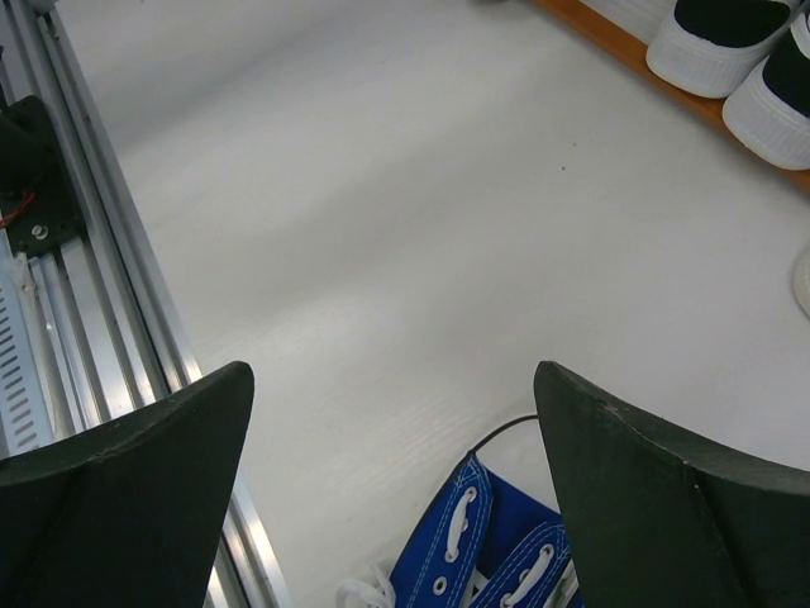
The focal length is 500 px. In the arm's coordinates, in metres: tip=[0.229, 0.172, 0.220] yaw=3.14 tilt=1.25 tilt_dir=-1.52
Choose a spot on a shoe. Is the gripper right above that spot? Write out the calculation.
Shoe: at (710, 43)
Going straight down, the gripper lands at: (443, 447)
Gap right in the image ≈ 0.194 m
Gap up in the image ≈ 0.249 m
Image right, in the arm's axes = (cos(yaw), sin(yaw)) = (cos(3.14), sin(3.14)) = (-1.000, 0.002)
Image up, in the arm's axes = (-sin(yaw), cos(yaw)) = (-0.002, -1.000)
Move = gap right × image right + gap up × image up = 0.194 × (-1.000, 0.002) + 0.249 × (-0.002, -1.000) = (-0.194, -0.249) m
New position = tip + move = (0.229, 0.172) + (-0.194, -0.249) = (0.035, -0.077) m
Length of the move = √((-0.194)² + (-0.249)²) = 0.316 m
Lined up (within 0.02 m)? 0.316 ≥ 0.02, so no
